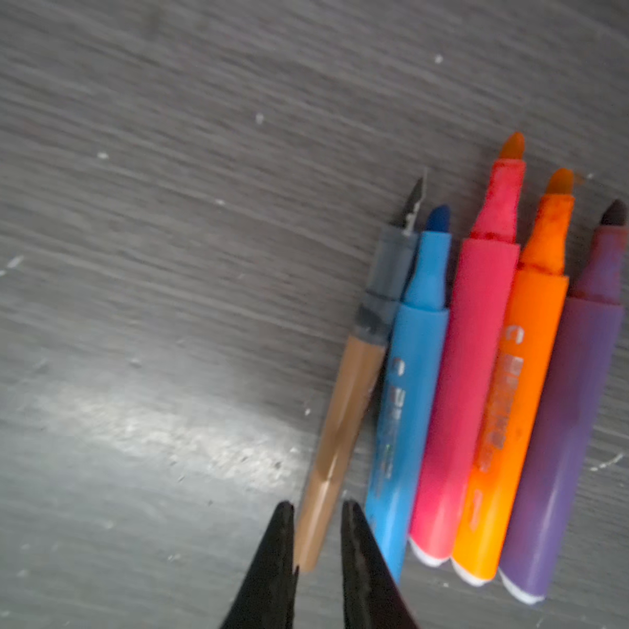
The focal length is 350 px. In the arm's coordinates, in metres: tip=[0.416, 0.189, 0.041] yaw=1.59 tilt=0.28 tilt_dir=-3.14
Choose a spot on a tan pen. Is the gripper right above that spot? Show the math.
Tan pen: pixel (345, 403)
Where the gripper would land: (328, 479)
Offset right in the picture: about 0.005 m
Offset up in the picture: about 0.024 m
Picture right, in the arm's axes = (cos(yaw), sin(yaw)) = (cos(1.59), sin(1.59)) = (-0.019, 1.000)
Picture up, in the arm's axes = (-sin(yaw), cos(yaw)) = (-1.000, -0.019)
Move = offset right * picture right + offset up * picture up = 0.005 * (-0.019, 1.000) + 0.024 * (-1.000, -0.019) = (-0.024, 0.005) m
Goal = tip + move = (0.416, 0.189) + (-0.024, 0.005) = (0.392, 0.194) m
Length of the move = sqrt((-0.024)^2 + 0.005^2) = 0.025 m
Lined up (within 0.02 m)? 0.025 >= 0.02, so no
